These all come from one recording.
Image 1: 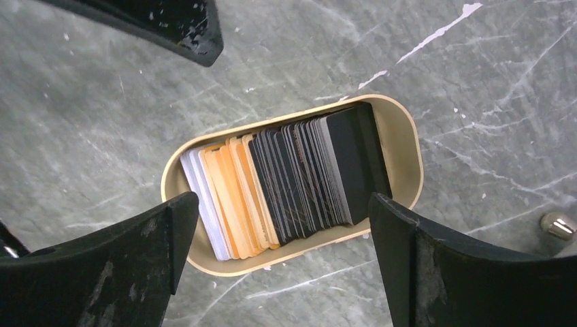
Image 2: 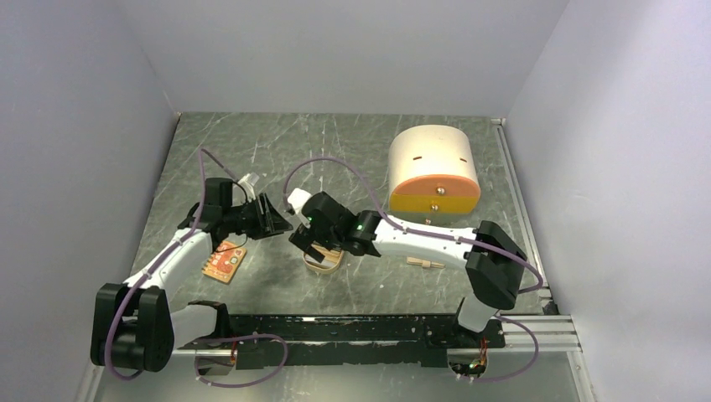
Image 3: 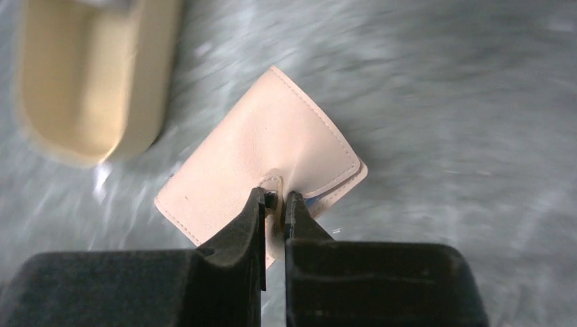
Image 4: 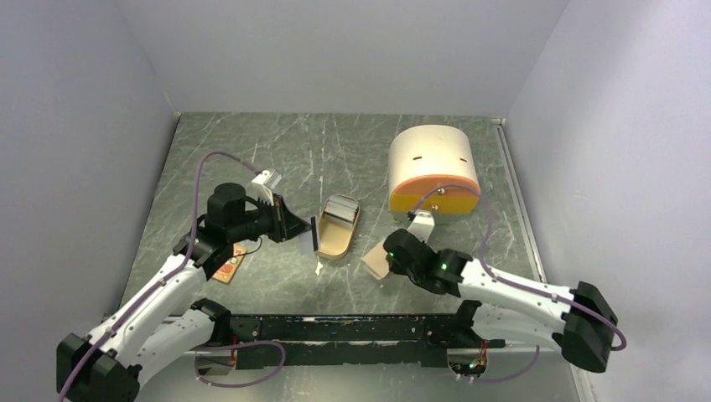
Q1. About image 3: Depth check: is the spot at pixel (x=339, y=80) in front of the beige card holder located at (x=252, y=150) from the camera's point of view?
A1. no

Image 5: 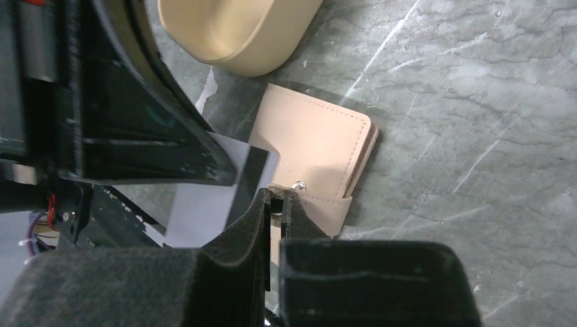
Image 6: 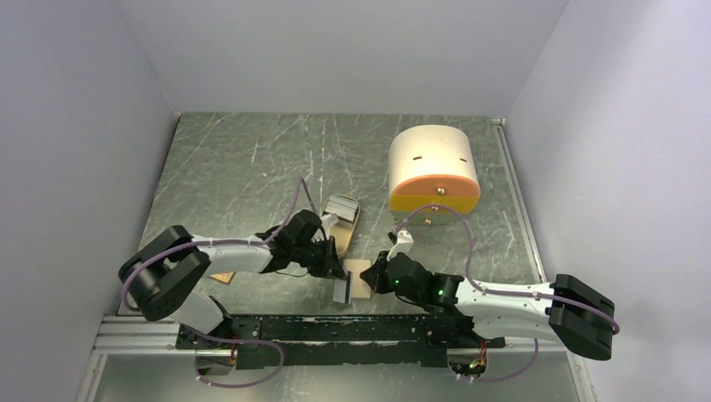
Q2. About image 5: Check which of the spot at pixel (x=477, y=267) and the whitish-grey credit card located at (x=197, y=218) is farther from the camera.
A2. whitish-grey credit card located at (x=197, y=218)

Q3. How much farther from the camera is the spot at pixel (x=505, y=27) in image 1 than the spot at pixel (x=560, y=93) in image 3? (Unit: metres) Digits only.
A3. 0.113

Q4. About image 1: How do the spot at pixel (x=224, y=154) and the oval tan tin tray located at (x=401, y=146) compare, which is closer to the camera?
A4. spot at pixel (x=224, y=154)

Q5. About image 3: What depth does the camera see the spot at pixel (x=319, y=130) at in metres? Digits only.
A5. 0.149

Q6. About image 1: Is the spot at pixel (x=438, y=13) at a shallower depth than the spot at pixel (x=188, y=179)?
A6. no

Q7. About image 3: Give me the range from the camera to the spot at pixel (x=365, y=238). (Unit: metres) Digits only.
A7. 0.206

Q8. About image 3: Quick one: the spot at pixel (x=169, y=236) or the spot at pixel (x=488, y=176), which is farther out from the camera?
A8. spot at pixel (x=169, y=236)

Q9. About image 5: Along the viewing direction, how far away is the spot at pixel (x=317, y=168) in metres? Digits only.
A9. 0.168

